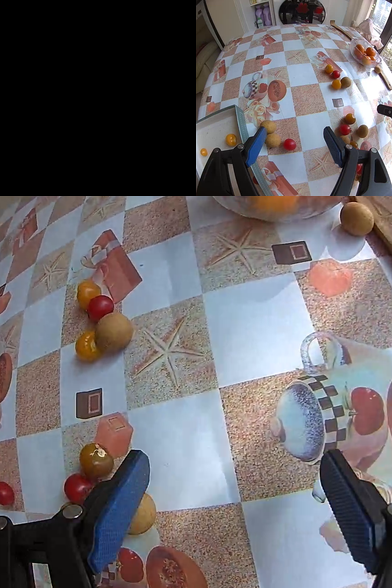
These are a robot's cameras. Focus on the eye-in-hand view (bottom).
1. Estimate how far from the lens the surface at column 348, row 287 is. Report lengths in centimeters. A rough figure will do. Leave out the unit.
15
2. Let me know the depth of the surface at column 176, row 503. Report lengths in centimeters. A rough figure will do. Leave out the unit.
16
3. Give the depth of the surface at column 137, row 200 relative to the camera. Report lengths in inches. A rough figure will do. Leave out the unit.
9
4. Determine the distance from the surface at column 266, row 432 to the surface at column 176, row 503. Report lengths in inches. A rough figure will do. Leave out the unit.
3
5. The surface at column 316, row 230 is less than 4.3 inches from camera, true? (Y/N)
N
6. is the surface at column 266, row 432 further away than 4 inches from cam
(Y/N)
Y
